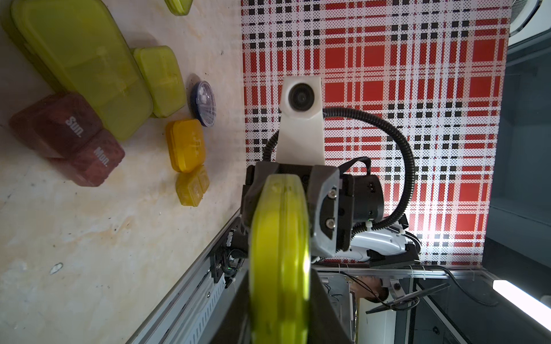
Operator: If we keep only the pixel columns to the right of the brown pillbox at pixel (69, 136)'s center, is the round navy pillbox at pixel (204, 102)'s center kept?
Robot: yes
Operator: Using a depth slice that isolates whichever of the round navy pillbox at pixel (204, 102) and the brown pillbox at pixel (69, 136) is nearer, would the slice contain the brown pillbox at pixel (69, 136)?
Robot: yes
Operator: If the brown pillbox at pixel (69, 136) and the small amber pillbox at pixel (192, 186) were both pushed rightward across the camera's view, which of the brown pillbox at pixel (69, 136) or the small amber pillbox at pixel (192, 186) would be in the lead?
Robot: the small amber pillbox
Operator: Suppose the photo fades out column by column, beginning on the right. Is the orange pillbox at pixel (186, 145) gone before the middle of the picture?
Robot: no
